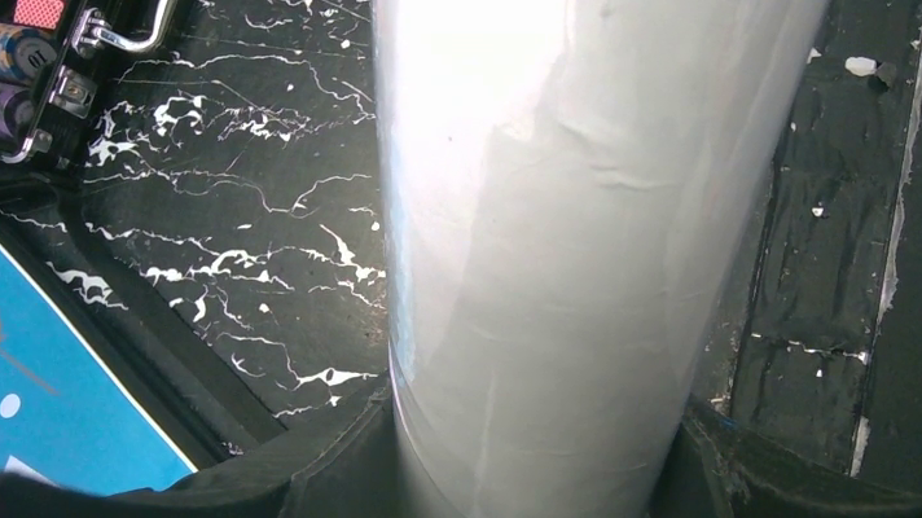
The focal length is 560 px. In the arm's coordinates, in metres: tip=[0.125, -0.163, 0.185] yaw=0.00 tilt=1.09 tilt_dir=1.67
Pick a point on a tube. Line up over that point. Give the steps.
Tube: pixel (566, 251)
Where the gripper would land: (526, 375)
Offset right in the image ≈ 0.021 m
Offset up in the image ≈ 0.009 m
Image right, in the arm's axes = (cos(yaw), sin(yaw)) = (cos(0.00), sin(0.00)) = (1.000, 0.000)
Image up, in the arm's axes = (-sin(yaw), cos(yaw)) = (0.000, 1.000)
Move = offset right × image right + offset up × image up = 0.021 × (1.000, 0.000) + 0.009 × (0.000, 1.000) = (0.021, 0.009) m
Target = tip + move = (0.125, -0.163) + (0.021, 0.009) = (0.146, -0.154) m
Length of the move = √(0.021² + 0.009²) = 0.023 m
Lined up before the move (within 0.02 m)? 0.023 ≥ 0.02, so no
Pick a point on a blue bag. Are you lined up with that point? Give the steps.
Blue bag: pixel (61, 407)
Where the gripper would land: (526, 375)
Offset right in the image ≈ -0.344 m
Offset up in the image ≈ -0.005 m
Image right, in the arm's axes = (cos(yaw), sin(yaw)) = (cos(0.00), sin(0.00)) = (1.000, 0.000)
Image up, in the arm's axes = (-sin(yaw), cos(yaw)) = (0.000, 1.000)
Move = offset right × image right + offset up × image up = -0.344 × (1.000, 0.000) + (-0.005) × (0.000, 1.000) = (-0.344, -0.005) m
Target = tip + move = (0.125, -0.163) + (-0.344, -0.005) = (-0.219, -0.168) m
Length of the move = √((-0.344)² + (-0.005)²) = 0.344 m
Lined up (within 0.02 m)? 0.344 ≥ 0.02, so no
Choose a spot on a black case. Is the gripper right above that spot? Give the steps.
Black case: pixel (48, 70)
Where the gripper would land: (526, 375)
Offset right in the image ≈ -0.362 m
Offset up in the image ≈ 0.222 m
Image right, in the arm's axes = (cos(yaw), sin(yaw)) = (cos(0.00), sin(0.00)) = (1.000, 0.000)
Image up, in the arm's axes = (-sin(yaw), cos(yaw)) = (0.000, 1.000)
Move = offset right × image right + offset up × image up = -0.362 × (1.000, 0.000) + 0.222 × (0.000, 1.000) = (-0.362, 0.222) m
Target = tip + move = (0.125, -0.163) + (-0.362, 0.222) = (-0.237, 0.059) m
Length of the move = √((-0.362)² + 0.222²) = 0.425 m
Lined up (within 0.02 m)? 0.425 ≥ 0.02, so no
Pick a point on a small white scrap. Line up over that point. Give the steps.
Small white scrap: pixel (861, 67)
Where the gripper would land: (526, 375)
Offset right in the image ≈ 0.162 m
Offset up in the image ≈ 0.190 m
Image right, in the arm's axes = (cos(yaw), sin(yaw)) = (cos(0.00), sin(0.00)) = (1.000, 0.000)
Image up, in the arm's axes = (-sin(yaw), cos(yaw)) = (0.000, 1.000)
Move = offset right × image right + offset up × image up = 0.162 × (1.000, 0.000) + 0.190 × (0.000, 1.000) = (0.162, 0.190) m
Target = tip + move = (0.125, -0.163) + (0.162, 0.190) = (0.287, 0.027) m
Length of the move = √(0.162² + 0.190²) = 0.250 m
Lined up before the move (within 0.02 m)? 0.250 ≥ 0.02, so no
